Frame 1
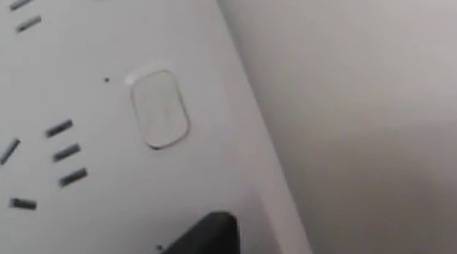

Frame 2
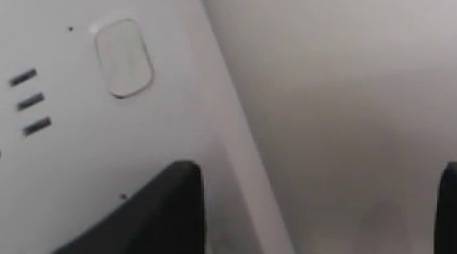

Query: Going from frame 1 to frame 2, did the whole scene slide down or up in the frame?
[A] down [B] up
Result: [B]
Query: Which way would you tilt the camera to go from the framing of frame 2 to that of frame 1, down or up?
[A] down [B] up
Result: [B]
